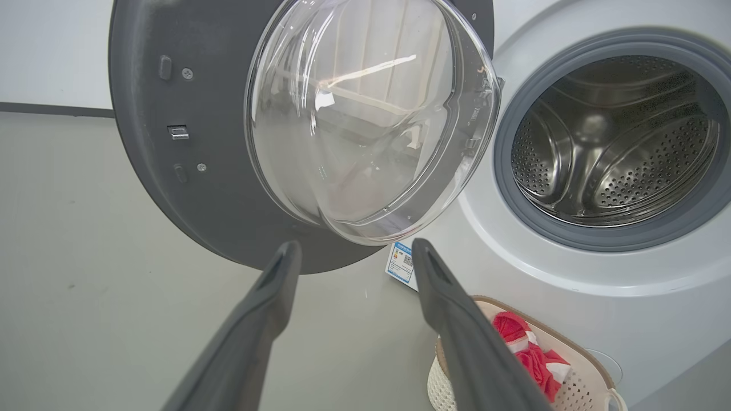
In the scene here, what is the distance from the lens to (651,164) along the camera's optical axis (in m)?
0.656

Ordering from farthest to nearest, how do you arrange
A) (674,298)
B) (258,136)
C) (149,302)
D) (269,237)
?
(149,302) → (674,298) → (269,237) → (258,136)

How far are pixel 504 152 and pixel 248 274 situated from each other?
2.201 ft

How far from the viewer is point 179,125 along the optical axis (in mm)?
216

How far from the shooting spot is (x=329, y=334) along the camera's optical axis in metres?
0.634

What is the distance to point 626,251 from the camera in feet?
1.536

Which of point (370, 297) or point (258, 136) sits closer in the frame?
point (258, 136)

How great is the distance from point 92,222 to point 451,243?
1.016m

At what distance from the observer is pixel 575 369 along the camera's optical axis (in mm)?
530

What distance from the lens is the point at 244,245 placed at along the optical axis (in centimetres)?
30.9

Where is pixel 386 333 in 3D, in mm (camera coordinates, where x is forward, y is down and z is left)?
(662, 271, -43)

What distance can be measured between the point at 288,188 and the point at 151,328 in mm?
543

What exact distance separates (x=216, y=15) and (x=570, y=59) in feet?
1.596

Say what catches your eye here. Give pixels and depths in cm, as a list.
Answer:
- washing machine door (171, 189): 23.9 cm
- basket (577, 389): 52.2 cm
- red clothes (531, 359): 50.9 cm

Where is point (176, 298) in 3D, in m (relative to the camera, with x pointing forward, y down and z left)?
(0.641, 0.187, 0.452)

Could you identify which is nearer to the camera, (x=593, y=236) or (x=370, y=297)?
(x=593, y=236)

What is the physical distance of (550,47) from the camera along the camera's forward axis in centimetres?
42.2

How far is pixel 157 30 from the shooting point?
18.0cm
